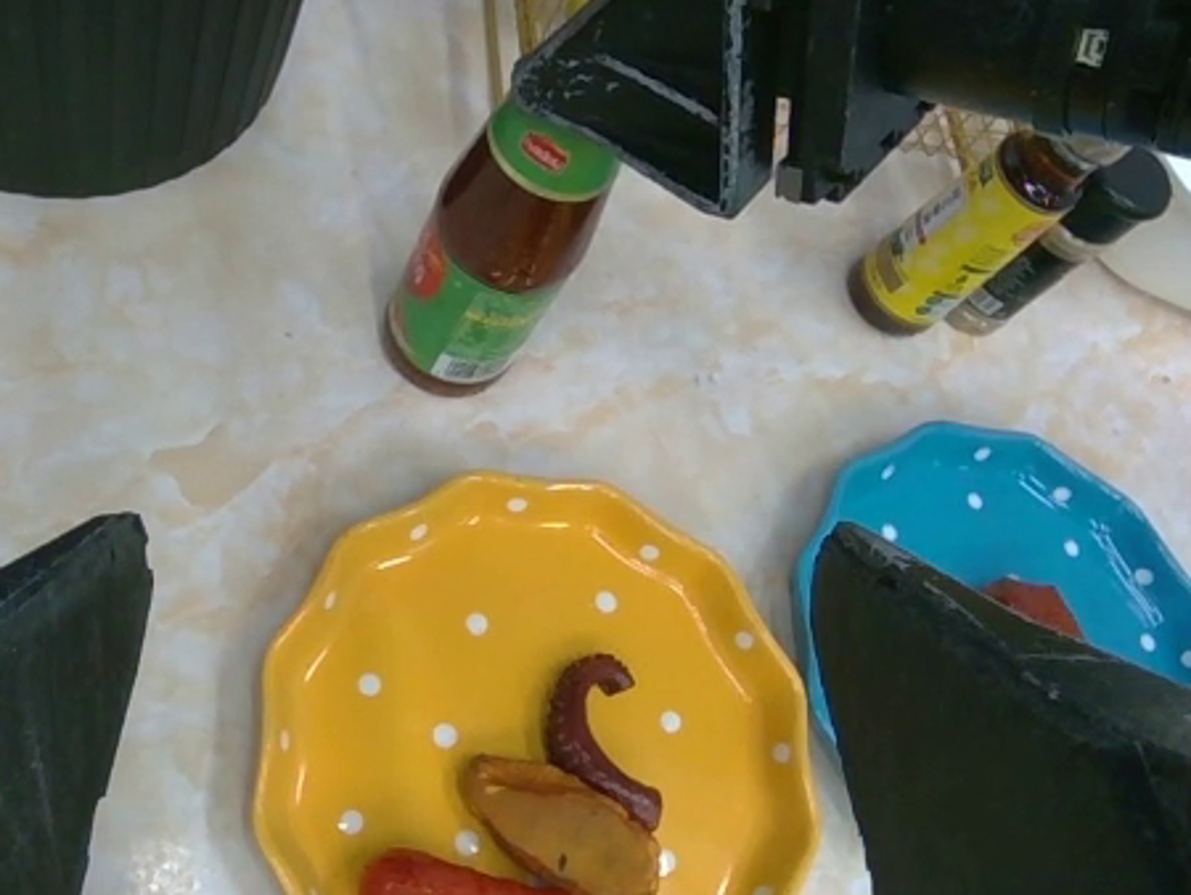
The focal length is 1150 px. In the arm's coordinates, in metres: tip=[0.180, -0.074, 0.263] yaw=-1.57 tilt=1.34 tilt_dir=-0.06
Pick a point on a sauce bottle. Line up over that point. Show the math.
Sauce bottle: pixel (975, 229)
Going straight down, the gripper lands at: (271, 795)
Gap right in the picture: about 0.256 m
Gap up in the picture: about 0.218 m
Picture right, in the arm's axes = (cos(yaw), sin(yaw)) = (cos(-1.57), sin(-1.57)) = (0.001, -1.000)
Picture up, in the arm's axes = (-sin(yaw), cos(yaw)) = (1.000, 0.001)
Move = gap right * picture right + gap up * picture up = 0.256 * (0.001, -1.000) + 0.218 * (1.000, 0.001) = (0.218, -0.256) m
Goal = tip + move = (0.180, -0.074) + (0.218, -0.256) = (0.398, -0.330) m
Distance to move = sqrt(0.218^2 + (-0.256)^2) = 0.336 m
Lined up to begin with (within 0.02 m)? 0.336 >= 0.02, so no
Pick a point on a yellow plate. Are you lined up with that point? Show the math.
Yellow plate: pixel (517, 575)
Going straight down, the gripper lands at: (271, 795)
Gap right in the picture: about 0.083 m
Gap up in the picture: about 0.081 m
Picture right, in the arm's axes = (cos(yaw), sin(yaw)) = (cos(-1.57), sin(-1.57)) = (0.001, -1.000)
Picture up, in the arm's axes = (-sin(yaw), cos(yaw)) = (1.000, 0.001)
Move = gap right * picture right + gap up * picture up = 0.083 * (0.001, -1.000) + 0.081 * (1.000, 0.001) = (0.081, -0.083) m
Goal = tip + move = (0.180, -0.074) + (0.081, -0.083) = (0.261, -0.157) m
Distance to move = sqrt(0.081^2 + (-0.083)^2) = 0.116 m
Lined up (within 0.02 m)? 0.116 >= 0.02, so no
